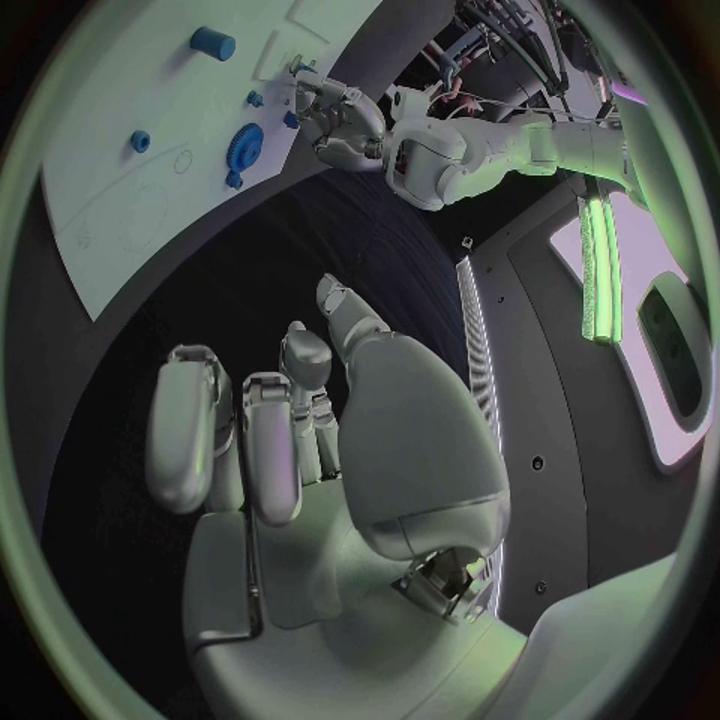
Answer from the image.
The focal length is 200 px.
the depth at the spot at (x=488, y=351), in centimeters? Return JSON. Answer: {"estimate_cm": 166.8}
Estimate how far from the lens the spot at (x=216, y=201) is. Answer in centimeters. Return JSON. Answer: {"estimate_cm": 22.7}
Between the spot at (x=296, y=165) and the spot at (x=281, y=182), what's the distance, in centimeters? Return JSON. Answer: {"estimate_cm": 5.2}
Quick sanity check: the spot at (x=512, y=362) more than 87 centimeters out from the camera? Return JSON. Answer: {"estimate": true}
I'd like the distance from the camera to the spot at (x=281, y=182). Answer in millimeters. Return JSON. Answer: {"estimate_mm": 394}
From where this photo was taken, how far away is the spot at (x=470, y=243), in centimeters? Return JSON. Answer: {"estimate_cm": 261.1}
